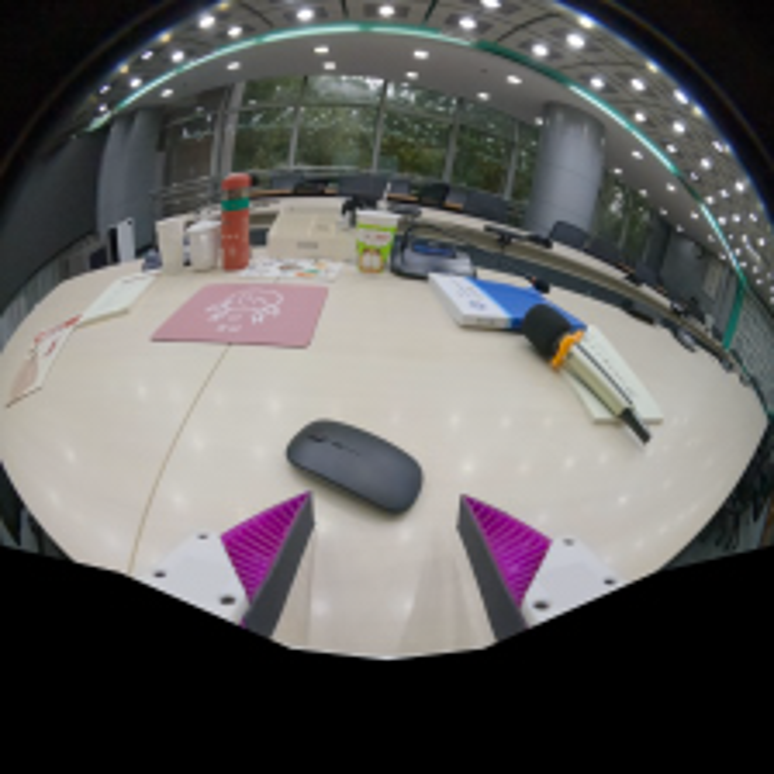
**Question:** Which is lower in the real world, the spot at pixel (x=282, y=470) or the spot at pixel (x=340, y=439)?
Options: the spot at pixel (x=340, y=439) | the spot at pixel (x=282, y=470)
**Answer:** the spot at pixel (x=282, y=470)

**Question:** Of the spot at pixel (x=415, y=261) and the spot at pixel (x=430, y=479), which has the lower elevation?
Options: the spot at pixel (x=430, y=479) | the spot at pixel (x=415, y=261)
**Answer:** the spot at pixel (x=430, y=479)

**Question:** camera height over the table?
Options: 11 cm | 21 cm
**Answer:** 21 cm

